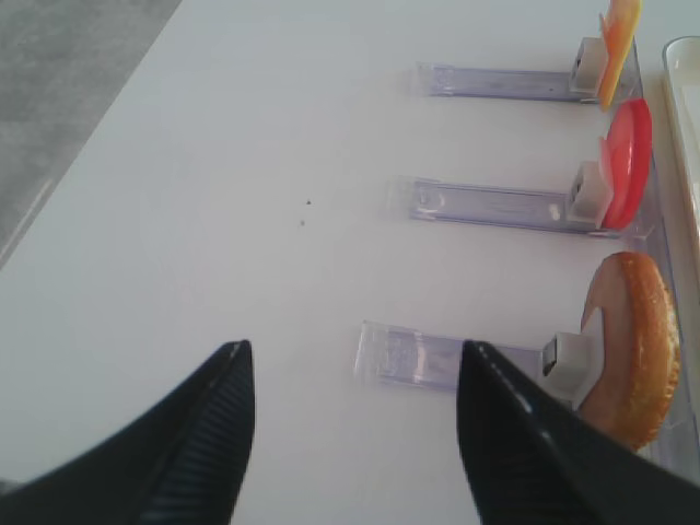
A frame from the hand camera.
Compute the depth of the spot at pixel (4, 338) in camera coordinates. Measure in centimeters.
36.4 cm

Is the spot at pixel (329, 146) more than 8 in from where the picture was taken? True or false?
True

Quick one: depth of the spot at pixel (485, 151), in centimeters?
42.4 cm

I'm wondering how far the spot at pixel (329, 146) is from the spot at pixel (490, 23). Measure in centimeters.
21.4 cm

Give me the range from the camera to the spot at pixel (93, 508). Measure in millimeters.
60 mm

